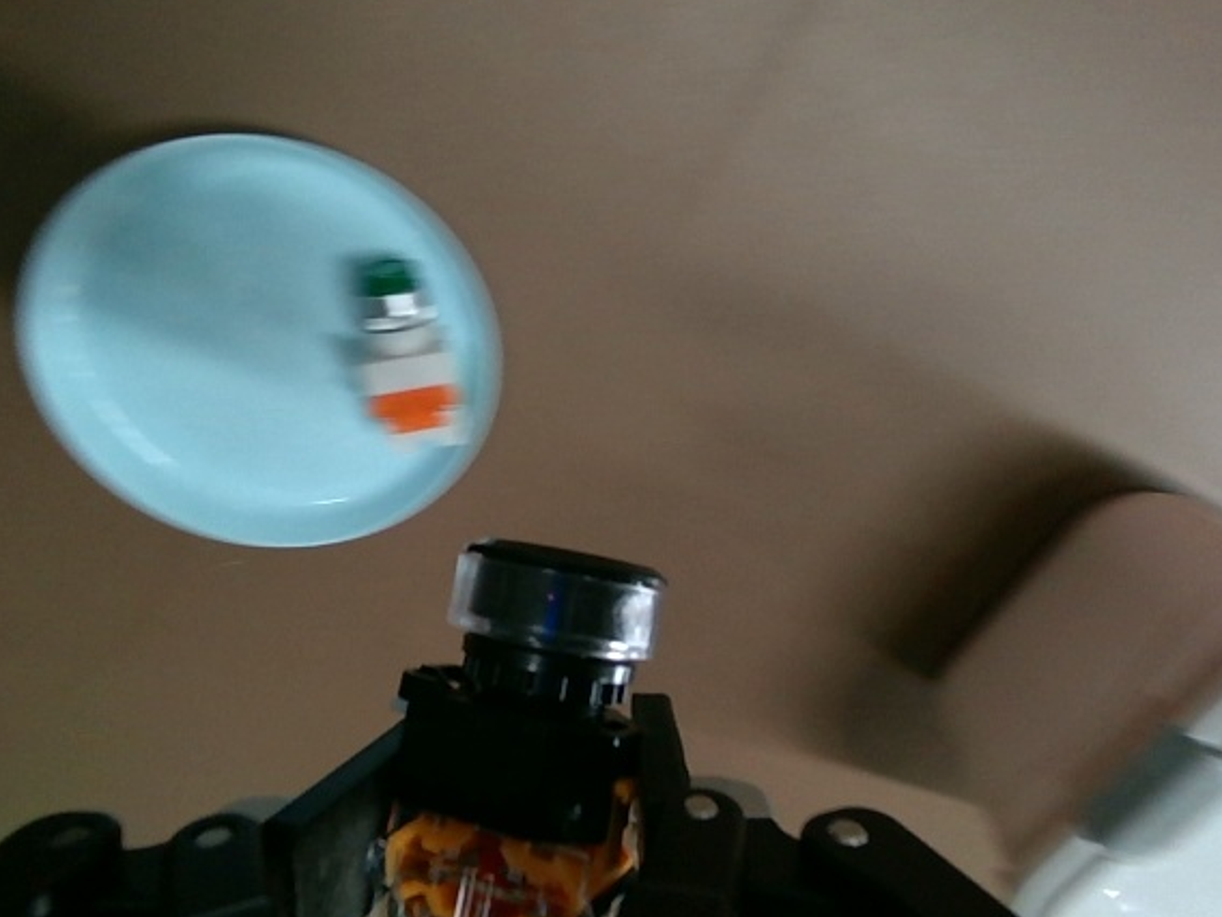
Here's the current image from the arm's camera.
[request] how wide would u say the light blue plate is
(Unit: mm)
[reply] Best guess: 188 millimeters.
